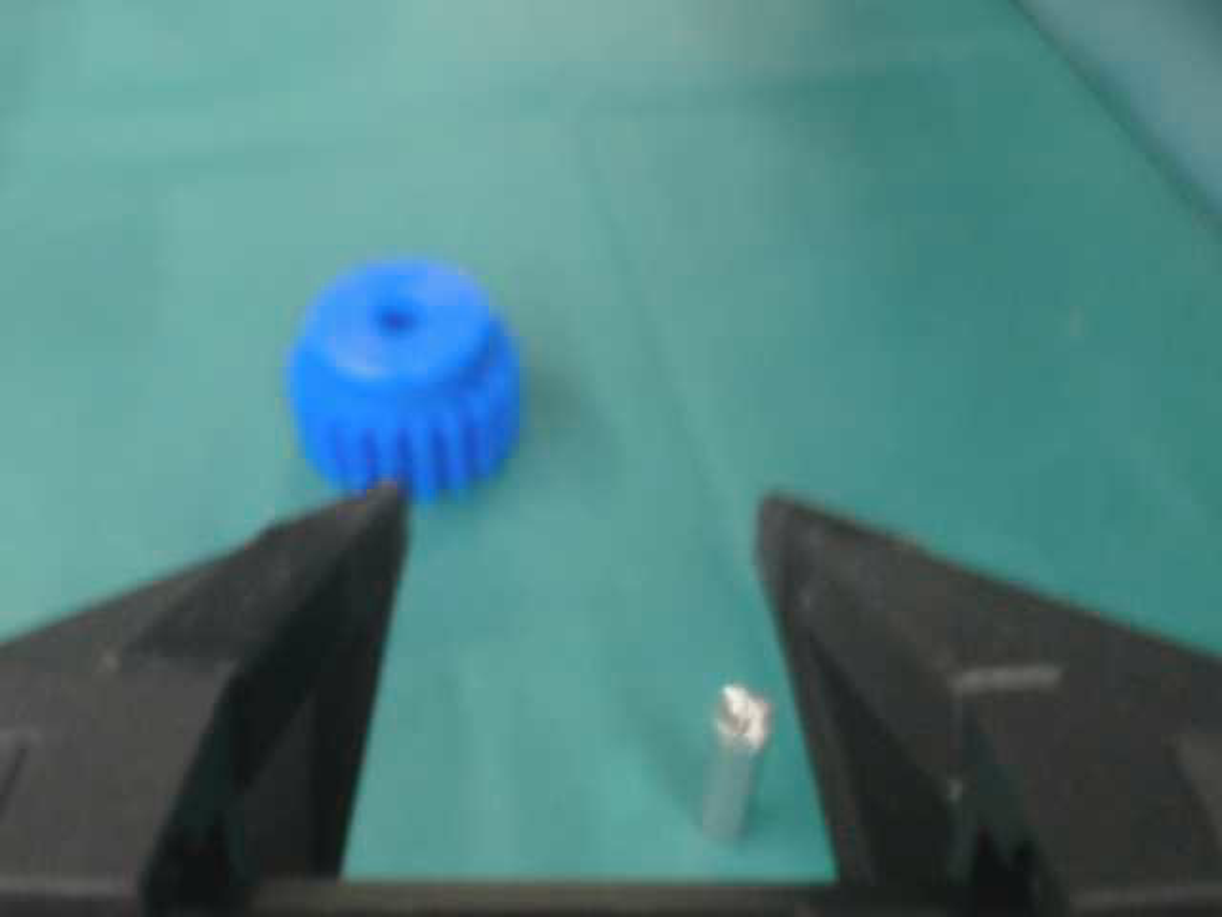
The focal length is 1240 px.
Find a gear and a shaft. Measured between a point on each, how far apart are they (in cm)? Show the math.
Gear: at (403, 375), depth ~ 32.9 cm
Shaft: at (736, 763), depth ~ 26.7 cm
Offset in the image plane ~ 12.0 cm
Depth offset = 32.9 - 26.7 = 6.2 cm
Total distance = sqrt(offset in the image plane**2 + depth offset**2) = sqrt(12.0**2 + 6.2**2) = 13.5 cm
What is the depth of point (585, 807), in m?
0.294
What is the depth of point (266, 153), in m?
0.469
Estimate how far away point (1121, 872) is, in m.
0.079
